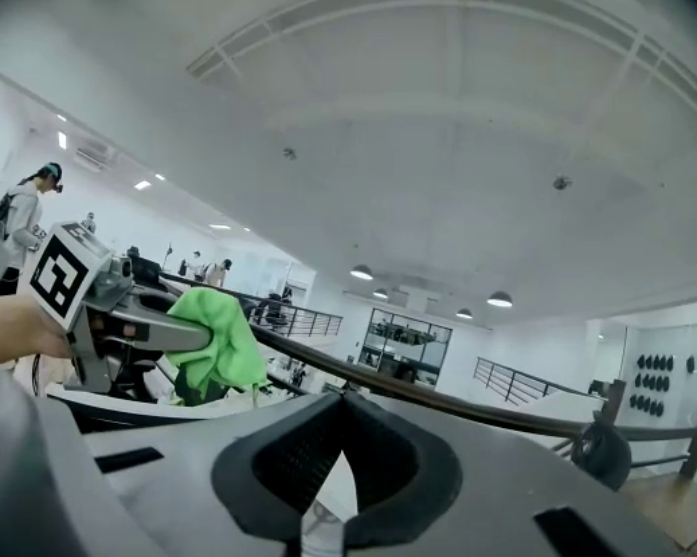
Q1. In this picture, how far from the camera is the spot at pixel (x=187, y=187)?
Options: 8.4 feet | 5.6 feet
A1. 8.4 feet

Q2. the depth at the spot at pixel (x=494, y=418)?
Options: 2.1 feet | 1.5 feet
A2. 2.1 feet

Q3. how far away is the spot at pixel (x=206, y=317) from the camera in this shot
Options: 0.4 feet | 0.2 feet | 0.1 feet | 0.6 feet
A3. 0.6 feet

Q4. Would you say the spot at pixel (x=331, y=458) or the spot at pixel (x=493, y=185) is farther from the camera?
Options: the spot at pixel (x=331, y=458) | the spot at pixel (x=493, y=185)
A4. the spot at pixel (x=493, y=185)

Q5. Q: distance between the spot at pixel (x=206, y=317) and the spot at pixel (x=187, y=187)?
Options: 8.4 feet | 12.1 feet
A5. 12.1 feet

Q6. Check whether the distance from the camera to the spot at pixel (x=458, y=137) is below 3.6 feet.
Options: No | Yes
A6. No

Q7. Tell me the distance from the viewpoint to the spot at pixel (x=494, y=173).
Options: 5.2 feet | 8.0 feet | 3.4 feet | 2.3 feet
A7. 8.0 feet

